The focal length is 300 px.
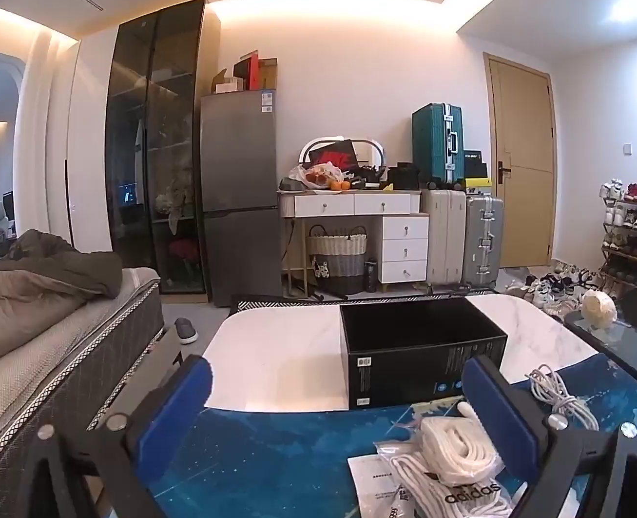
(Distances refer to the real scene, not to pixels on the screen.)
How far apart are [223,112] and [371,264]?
145.4 cm

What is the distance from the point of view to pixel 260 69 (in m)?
2.012

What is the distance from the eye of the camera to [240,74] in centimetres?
190.0

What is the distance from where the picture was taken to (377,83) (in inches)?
83.68

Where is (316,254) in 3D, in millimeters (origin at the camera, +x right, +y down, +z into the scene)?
(-14, -30, 2177)

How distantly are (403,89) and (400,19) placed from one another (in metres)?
0.751

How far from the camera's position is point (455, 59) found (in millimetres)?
2062

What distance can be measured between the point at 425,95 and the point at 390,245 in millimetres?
1372

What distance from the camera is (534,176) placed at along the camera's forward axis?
2363 millimetres

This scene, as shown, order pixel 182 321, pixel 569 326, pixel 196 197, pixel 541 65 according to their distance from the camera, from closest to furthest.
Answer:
1. pixel 569 326
2. pixel 182 321
3. pixel 196 197
4. pixel 541 65

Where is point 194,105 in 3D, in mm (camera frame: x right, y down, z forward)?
(-855, -1047, 1725)

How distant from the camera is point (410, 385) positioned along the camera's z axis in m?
0.274

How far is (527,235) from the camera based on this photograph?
8.255 feet

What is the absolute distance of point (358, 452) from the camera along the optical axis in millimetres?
223

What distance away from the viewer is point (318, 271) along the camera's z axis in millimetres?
2197

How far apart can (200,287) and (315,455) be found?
206.4 centimetres

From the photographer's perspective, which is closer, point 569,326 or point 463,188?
point 569,326

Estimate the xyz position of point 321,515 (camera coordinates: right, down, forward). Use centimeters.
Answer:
(-0.2, 18.9, 16.1)

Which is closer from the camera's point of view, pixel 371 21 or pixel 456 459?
pixel 456 459

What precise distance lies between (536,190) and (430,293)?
1.749 meters

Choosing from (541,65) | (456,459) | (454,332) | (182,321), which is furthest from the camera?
(541,65)

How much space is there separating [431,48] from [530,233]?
2.068 m

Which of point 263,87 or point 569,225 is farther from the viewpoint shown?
point 569,225
